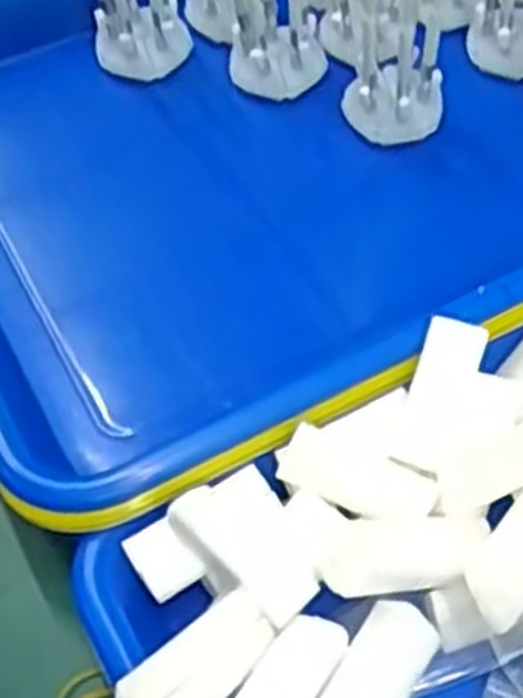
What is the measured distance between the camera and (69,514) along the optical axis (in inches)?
12.03

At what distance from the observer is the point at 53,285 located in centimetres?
39.0

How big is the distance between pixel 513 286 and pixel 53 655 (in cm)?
18.6

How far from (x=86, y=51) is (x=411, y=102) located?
144 millimetres

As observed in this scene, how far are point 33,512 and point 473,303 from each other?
149mm

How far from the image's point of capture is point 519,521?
293 millimetres

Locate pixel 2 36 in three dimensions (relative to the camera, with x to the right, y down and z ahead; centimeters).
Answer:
(-10.6, -12.8, 45.4)

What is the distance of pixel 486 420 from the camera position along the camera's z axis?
0.314 metres

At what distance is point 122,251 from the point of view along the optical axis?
405mm

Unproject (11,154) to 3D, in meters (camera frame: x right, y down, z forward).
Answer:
(-0.098, -0.077, 0.434)

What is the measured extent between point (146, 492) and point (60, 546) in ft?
0.161

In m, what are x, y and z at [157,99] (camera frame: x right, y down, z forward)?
(-0.043, -0.104, 0.456)

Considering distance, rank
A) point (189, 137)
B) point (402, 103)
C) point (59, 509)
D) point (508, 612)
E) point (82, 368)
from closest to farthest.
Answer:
point (508, 612) → point (59, 509) → point (82, 368) → point (402, 103) → point (189, 137)

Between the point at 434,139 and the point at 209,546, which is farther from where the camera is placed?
the point at 434,139

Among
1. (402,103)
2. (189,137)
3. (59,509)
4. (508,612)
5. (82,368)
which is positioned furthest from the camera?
(189,137)

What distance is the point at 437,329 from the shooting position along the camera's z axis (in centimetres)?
32.1

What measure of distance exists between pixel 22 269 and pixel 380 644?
7.57 inches

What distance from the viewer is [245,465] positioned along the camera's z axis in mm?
318

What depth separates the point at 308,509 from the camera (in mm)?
309

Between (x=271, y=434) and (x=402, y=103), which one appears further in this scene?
(x=402, y=103)

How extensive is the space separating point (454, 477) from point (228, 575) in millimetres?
71

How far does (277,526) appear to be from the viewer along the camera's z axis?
307 mm

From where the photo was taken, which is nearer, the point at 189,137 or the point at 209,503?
the point at 209,503
